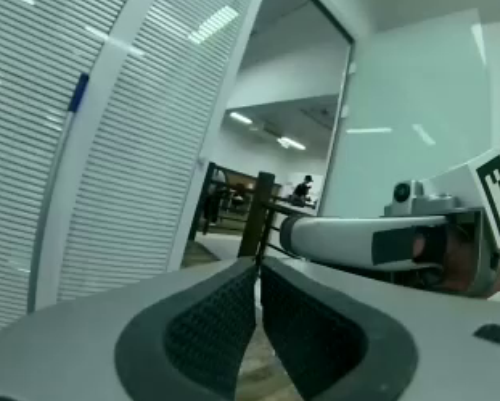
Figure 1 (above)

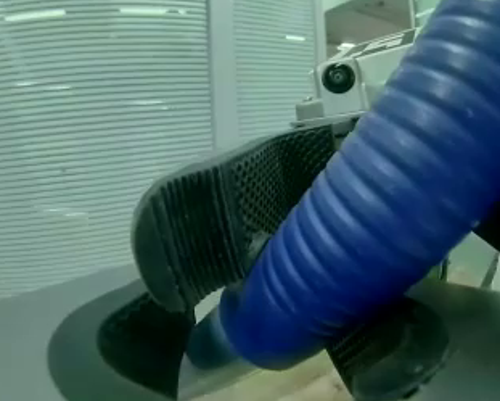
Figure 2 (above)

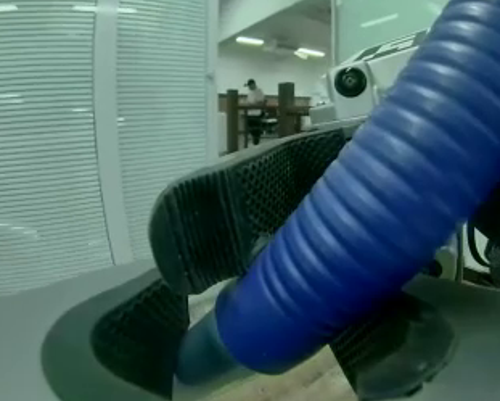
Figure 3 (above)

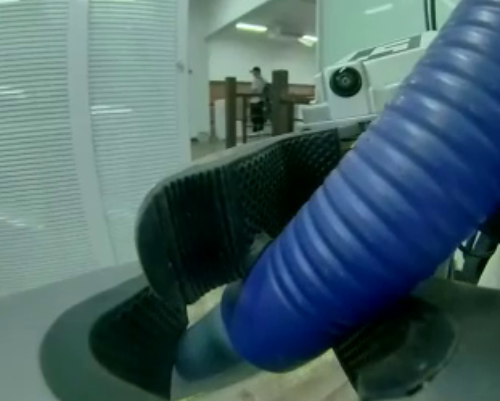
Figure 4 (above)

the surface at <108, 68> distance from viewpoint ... 2.8ft.
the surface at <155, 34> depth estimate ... 2.9ft.
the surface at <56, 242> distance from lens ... 3.5ft.
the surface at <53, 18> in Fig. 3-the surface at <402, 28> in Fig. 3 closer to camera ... The surface at <53, 18> in Fig. 3.
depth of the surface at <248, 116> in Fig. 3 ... 14.8ft.
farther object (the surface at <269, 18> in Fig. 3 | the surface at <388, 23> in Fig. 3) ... The surface at <269, 18> in Fig. 3.
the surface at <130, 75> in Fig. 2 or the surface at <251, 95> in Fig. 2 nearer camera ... The surface at <130, 75> in Fig. 2.
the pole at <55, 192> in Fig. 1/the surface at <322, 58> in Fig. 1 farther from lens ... The surface at <322, 58> in Fig. 1.
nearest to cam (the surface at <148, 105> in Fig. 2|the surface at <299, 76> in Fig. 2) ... The surface at <148, 105> in Fig. 2.
